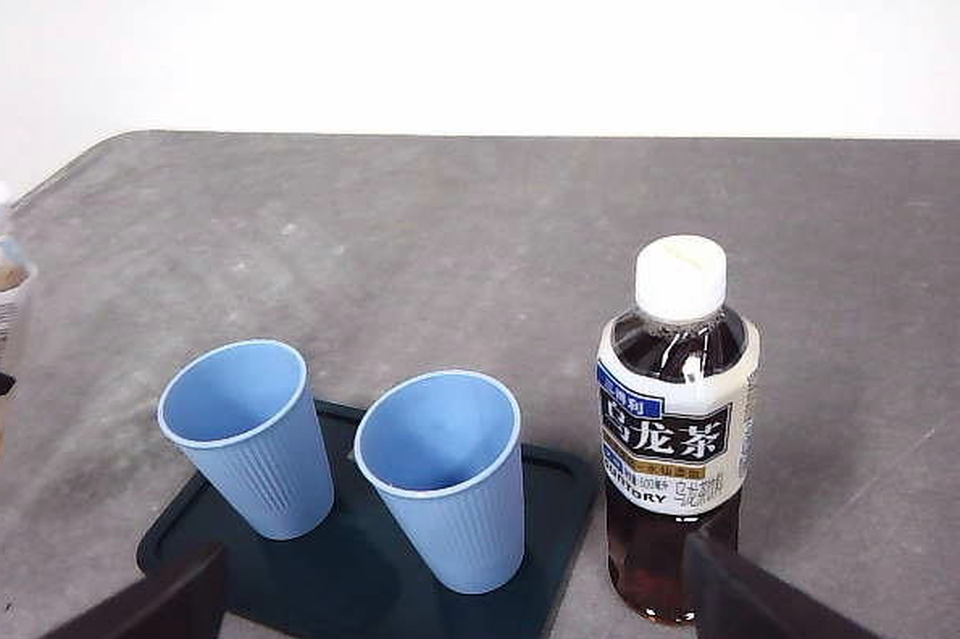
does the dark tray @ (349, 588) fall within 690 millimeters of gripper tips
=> yes
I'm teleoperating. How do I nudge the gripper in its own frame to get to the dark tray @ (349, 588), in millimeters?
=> It's 62 millimeters to the left, 189 millimeters down and 245 millimeters forward.
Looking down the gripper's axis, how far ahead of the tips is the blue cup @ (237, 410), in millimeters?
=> 304 millimeters forward.
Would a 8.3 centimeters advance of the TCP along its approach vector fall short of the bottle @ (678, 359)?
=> yes
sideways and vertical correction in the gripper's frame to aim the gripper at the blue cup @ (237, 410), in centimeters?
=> The alignment correction needed for the blue cup @ (237, 410) in the gripper's own frame is 13.3 centimeters to the left and 10.3 centimeters down.
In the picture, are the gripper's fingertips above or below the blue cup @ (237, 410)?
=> The gripper's fingertips appear below the blue cup @ (237, 410) in the picture.
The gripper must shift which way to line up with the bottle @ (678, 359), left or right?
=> For the bottle @ (678, 359), it's right.
